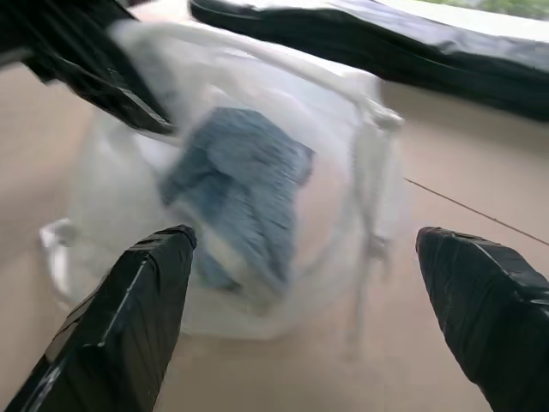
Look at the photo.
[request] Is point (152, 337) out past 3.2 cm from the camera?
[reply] yep
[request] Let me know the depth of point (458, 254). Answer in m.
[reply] roughly 0.081 m
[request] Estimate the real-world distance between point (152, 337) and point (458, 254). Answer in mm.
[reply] roughly 71 mm
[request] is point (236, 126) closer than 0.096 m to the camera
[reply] nope
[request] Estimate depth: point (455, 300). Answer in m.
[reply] roughly 0.079 m
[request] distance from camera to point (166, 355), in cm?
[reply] roughly 7.7 cm
